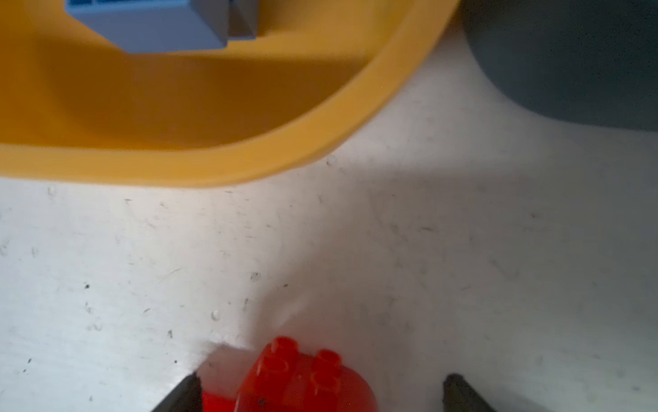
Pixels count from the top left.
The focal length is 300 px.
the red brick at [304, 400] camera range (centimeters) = 8.4
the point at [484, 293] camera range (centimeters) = 10.9
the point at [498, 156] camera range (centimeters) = 11.0
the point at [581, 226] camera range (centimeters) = 10.7
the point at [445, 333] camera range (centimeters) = 10.9
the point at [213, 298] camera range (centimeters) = 11.6
